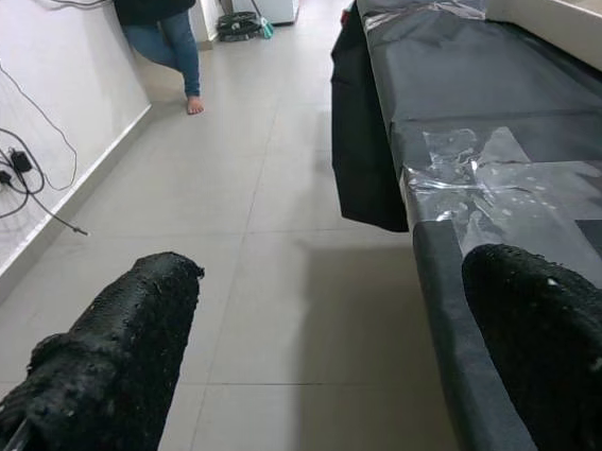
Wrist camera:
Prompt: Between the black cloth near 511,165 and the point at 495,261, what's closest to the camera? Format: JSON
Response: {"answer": "point at 495,261"}

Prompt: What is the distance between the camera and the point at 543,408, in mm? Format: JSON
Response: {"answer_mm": 72}

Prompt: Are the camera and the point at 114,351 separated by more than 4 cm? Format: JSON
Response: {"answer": true}

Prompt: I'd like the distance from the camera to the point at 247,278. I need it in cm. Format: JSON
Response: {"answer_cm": 107.1}

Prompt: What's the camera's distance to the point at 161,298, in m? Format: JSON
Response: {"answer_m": 0.078}

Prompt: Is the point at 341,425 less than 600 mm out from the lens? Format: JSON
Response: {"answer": false}

